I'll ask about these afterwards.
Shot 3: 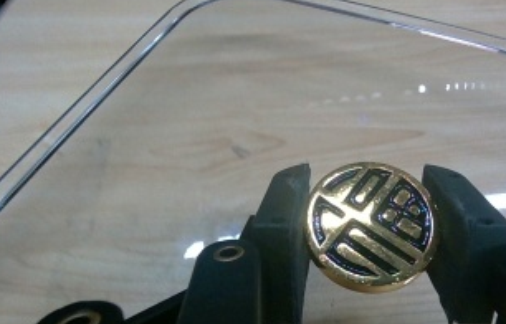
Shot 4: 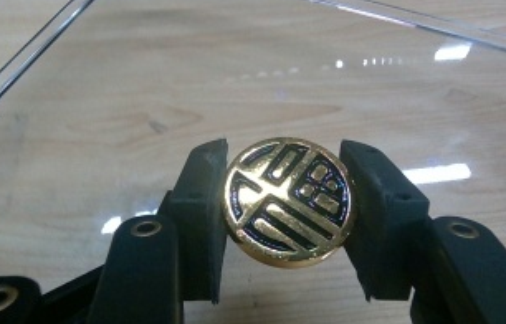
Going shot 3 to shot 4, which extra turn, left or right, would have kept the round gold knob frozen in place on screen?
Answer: left
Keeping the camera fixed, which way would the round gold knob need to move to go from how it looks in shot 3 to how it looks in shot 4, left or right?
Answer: left
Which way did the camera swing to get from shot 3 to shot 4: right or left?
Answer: right
